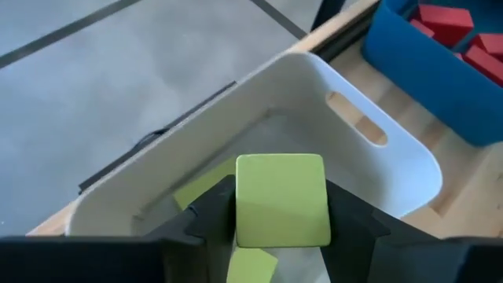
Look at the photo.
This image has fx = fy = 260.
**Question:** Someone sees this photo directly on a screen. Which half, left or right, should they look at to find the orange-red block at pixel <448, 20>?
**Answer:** right

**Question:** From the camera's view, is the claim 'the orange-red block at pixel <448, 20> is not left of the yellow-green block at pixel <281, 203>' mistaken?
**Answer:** no

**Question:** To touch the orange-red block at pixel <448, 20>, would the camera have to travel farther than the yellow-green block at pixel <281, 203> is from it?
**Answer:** yes

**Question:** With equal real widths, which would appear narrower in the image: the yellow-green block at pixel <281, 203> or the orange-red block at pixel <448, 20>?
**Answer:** the orange-red block

